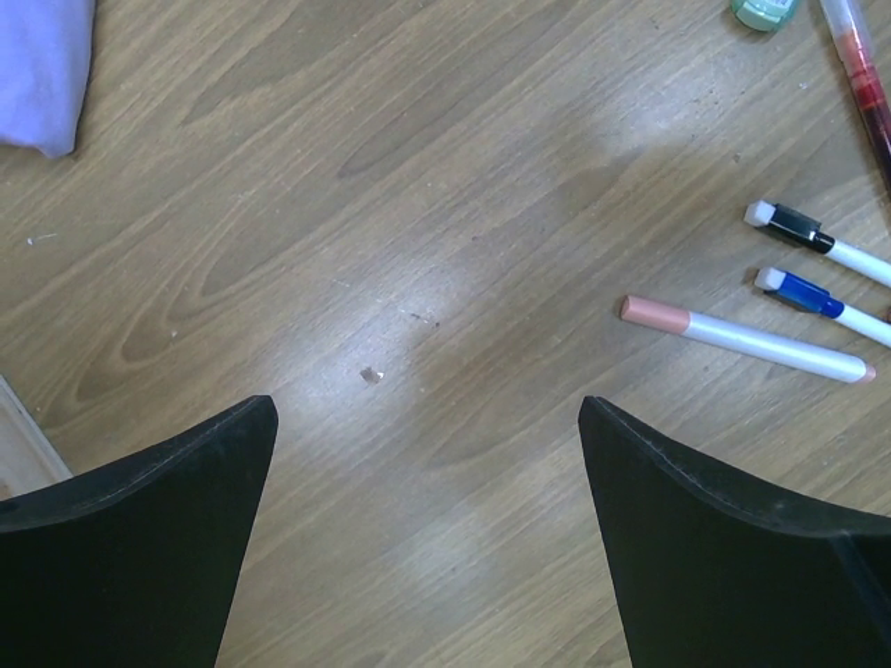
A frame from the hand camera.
| lateral gap to the purple cloth at column 45, row 34 | 0.187 metres left |
| the purple cloth at column 45, row 34 z-depth | 0.259 metres |
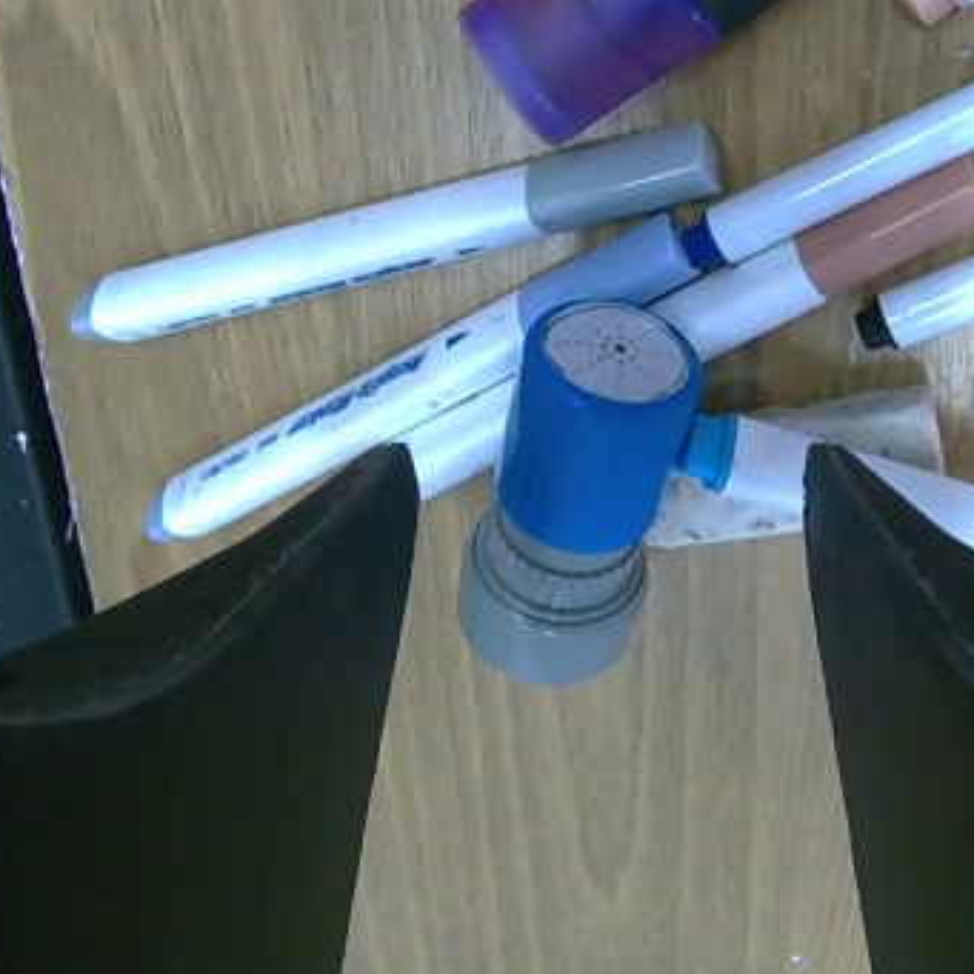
| lateral gap to the purple cap at column 589, row 18 | 0.002 metres left |
| the purple cap at column 589, row 18 z-depth | 0.164 metres |
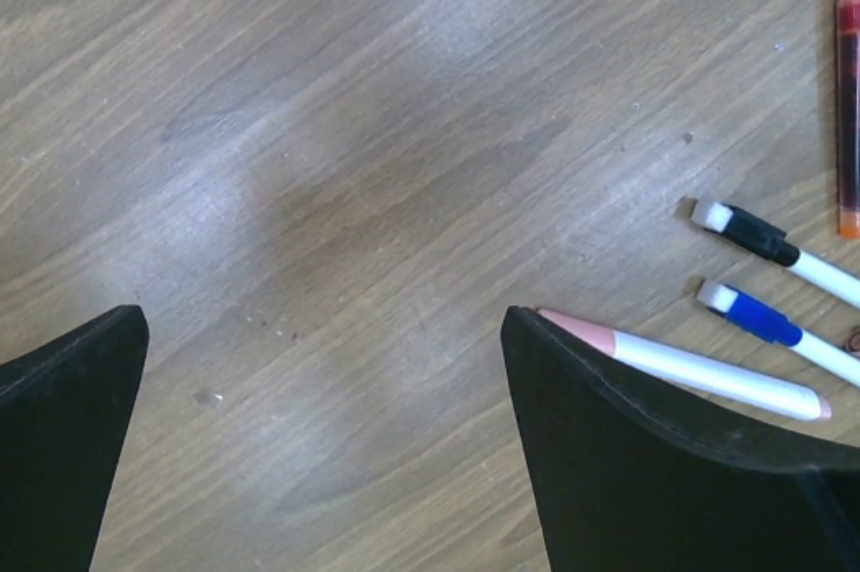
| lateral gap to the pink-capped marker at column 686, row 369 | 0.138 metres right |
| the blue-capped marker at column 730, row 303 z-depth | 0.239 metres |
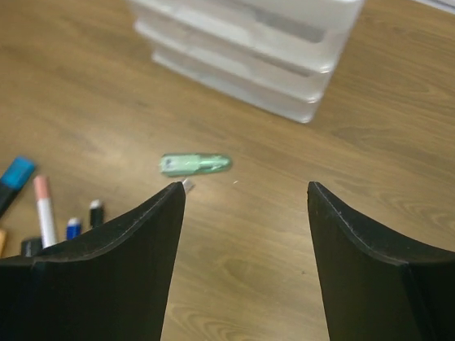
| lateral gap to the blue cap at column 21, row 169 | 0.284 metres left |
| the blue cap at column 21, row 169 z-depth | 0.389 metres |
